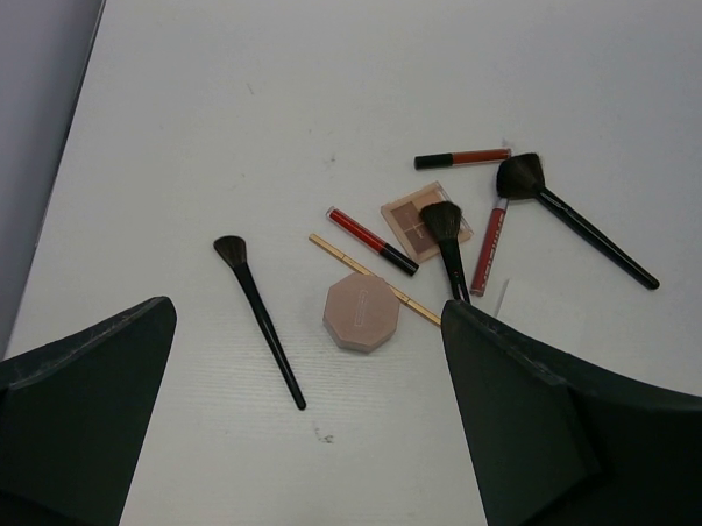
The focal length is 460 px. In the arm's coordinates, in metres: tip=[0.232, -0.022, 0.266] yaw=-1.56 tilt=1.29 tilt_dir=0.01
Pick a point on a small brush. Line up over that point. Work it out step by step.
Small brush: pixel (268, 325)
Spot straight below the gripper: (313, 397)
Gap right in the image ≈ -0.040 m
Gap up in the image ≈ 0.060 m
Image right, in the arm's axes = (cos(yaw), sin(yaw)) = (cos(-1.56), sin(-1.56)) = (0.011, -1.000)
Image up, in the arm's axes = (-sin(yaw), cos(yaw)) = (1.000, 0.011)
Move = gap right × image right + gap up × image up = -0.040 × (0.011, -1.000) + 0.060 × (1.000, 0.011) = (0.060, 0.041) m
New position = tip + move = (0.232, -0.022) + (0.060, 0.041) = (0.292, 0.019) m
Length of the move = √(0.060² + 0.041²) = 0.073 m
Lined up to begin with (within 0.02 m)? 0.073 ≥ 0.02, so no
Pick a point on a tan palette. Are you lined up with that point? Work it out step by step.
Tan palette: pixel (411, 207)
Spot straight below the gripper: (313, 397)
Gap right in the image ≈ 0.094 m
Gap up in the image ≈ 0.180 m
Image right, in the arm's axes = (cos(yaw), sin(yaw)) = (cos(-1.56), sin(-1.56)) = (0.011, -1.000)
Image up, in the arm's axes = (-sin(yaw), cos(yaw)) = (1.000, 0.011)
Move = gap right × image right + gap up × image up = 0.094 × (0.011, -1.000) + 0.180 × (1.000, 0.011) = (0.181, -0.092) m
New position = tip + move = (0.232, -0.022) + (0.181, -0.092) = (0.413, -0.114) m
Length of the move = √(0.181² + (-0.092)²) = 0.203 m
Lined up (within 0.02 m)? 0.203 ≥ 0.02, so no
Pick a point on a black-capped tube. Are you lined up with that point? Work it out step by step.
Black-capped tube: pixel (461, 156)
Spot straight below the gripper: (313, 397)
Gap right in the image ≈ 0.150 m
Gap up in the image ≈ 0.239 m
Image right, in the arm's axes = (cos(yaw), sin(yaw)) = (cos(-1.56), sin(-1.56)) = (0.011, -1.000)
Image up, in the arm's axes = (-sin(yaw), cos(yaw)) = (1.000, 0.011)
Move = gap right × image right + gap up × image up = 0.150 × (0.011, -1.000) + 0.239 × (1.000, 0.011) = (0.241, -0.147) m
New position = tip + move = (0.232, -0.022) + (0.241, -0.147) = (0.473, -0.169) m
Length of the move = √(0.241² + (-0.147)²) = 0.282 m
Lined up (within 0.02 m)? 0.282 ≥ 0.02, so no
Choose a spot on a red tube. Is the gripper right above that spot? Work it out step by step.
Red tube: pixel (489, 248)
Spot straight below the gripper: (313, 397)
Gap right in the image ≈ 0.165 m
Gap up in the image ≈ 0.136 m
Image right, in the arm's axes = (cos(yaw), sin(yaw)) = (cos(-1.56), sin(-1.56)) = (0.011, -1.000)
Image up, in the arm's axes = (-sin(yaw), cos(yaw)) = (1.000, 0.011)
Move = gap right × image right + gap up × image up = 0.165 × (0.011, -1.000) + 0.136 × (1.000, 0.011) = (0.138, -0.164) m
New position = tip + move = (0.232, -0.022) + (0.138, -0.164) = (0.370, -0.186) m
Length of the move = √(0.138² + (-0.164)²) = 0.214 m
Lined up (within 0.02 m)? 0.214 ≥ 0.02, so no
